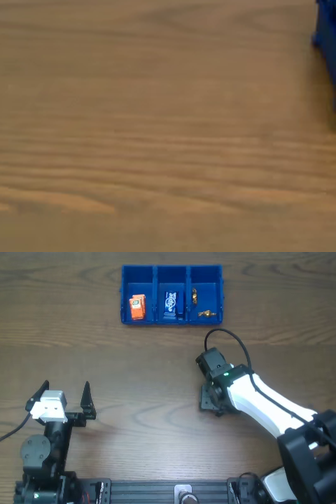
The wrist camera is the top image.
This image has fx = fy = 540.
Input: Is pixel (147,163) nearer to the camera than pixel (153,248), or the other way round?
Output: Pixel (153,248) is the nearer one.
Input: I'm trying to tell which is farther from the camera, pixel (138,206) or pixel (311,113).
Output: Pixel (311,113) is more distant.
Input: Please report the distance between the lens and pixel (308,218).
Output: Roughly 320 mm from the viewpoint.
Input: I want to know how far pixel (89,209) is from the camera.
Output: About 329 mm from the camera.
Input: I'd like the distance from the camera to pixel (24,116).
Output: Looks like 401 mm.
Input: How far is pixel (138,206) to pixel (308,218)?
Output: roughly 102 mm
Input: Length of the straight line joining pixel (153,248) and pixel (24,116)?
Output: roughly 154 mm
